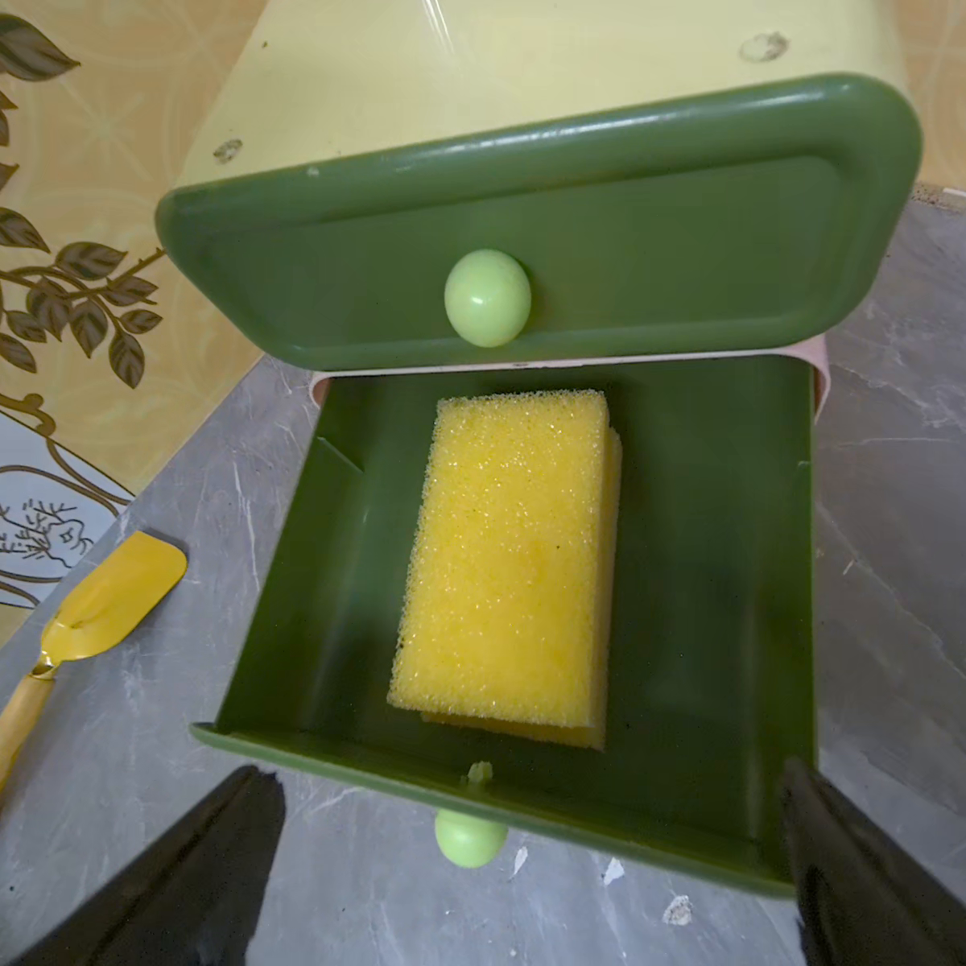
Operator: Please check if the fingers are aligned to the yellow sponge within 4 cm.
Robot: Yep
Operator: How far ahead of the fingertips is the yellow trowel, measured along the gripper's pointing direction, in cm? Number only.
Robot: 22.9
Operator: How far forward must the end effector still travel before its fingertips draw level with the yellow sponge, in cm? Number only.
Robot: 10.3
